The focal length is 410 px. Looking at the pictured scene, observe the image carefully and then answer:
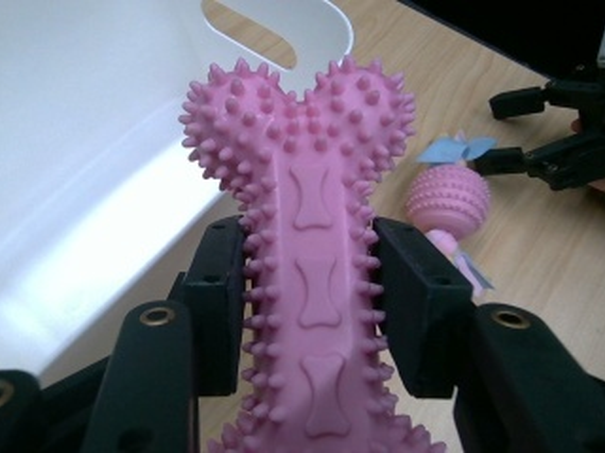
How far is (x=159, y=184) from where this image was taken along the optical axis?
326mm

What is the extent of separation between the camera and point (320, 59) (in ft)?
0.819

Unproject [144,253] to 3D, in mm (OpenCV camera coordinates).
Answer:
(-119, 21, 300)

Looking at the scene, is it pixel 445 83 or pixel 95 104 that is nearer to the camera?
pixel 95 104

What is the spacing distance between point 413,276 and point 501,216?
0.997 feet

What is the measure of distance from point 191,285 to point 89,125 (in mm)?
291

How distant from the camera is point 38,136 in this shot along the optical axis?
27.6 centimetres

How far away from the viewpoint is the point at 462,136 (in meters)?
0.350

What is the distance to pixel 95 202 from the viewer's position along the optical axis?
311mm

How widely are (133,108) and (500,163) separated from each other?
29.8 cm

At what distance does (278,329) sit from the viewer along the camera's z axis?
2.97 inches

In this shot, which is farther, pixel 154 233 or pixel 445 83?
pixel 445 83

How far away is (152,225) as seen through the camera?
31.0 centimetres

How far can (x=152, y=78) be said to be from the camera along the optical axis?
0.326 m

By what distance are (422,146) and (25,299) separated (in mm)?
340

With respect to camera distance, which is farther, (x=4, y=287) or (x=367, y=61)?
(x=367, y=61)

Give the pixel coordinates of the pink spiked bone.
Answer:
[307, 274]

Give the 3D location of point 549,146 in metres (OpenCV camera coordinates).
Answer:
(0.179, -0.059, 0.314)
